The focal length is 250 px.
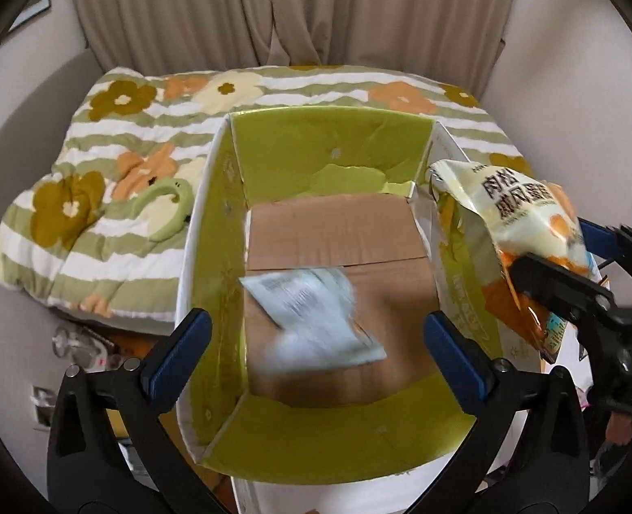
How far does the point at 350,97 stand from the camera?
2.511 ft

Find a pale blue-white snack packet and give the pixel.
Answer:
[315, 317]

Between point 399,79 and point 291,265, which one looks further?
point 399,79

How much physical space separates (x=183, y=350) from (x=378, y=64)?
1.363 meters

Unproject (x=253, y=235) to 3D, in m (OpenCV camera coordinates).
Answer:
(-0.074, -0.024, 0.288)

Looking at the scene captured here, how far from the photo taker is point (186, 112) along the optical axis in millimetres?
689

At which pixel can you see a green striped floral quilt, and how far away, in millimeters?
[128, 154], 559 millimeters

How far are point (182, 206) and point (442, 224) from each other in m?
0.523

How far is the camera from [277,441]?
140 mm

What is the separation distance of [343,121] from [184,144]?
605 millimetres

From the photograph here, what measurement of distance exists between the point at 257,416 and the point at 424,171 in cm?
32.8

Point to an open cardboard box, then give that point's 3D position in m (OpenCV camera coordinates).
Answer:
(331,154), at (0.018, -0.122, 0.280)

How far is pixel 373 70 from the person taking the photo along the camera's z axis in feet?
2.804

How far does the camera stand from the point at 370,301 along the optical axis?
266 mm

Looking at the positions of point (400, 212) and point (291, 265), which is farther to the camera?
point (400, 212)

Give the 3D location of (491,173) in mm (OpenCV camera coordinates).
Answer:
(81, -37, 89)

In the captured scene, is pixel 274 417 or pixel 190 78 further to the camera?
pixel 190 78

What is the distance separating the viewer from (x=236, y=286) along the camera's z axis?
9.21 inches

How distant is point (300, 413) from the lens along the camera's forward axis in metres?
0.195

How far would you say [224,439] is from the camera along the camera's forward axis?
0.125 meters
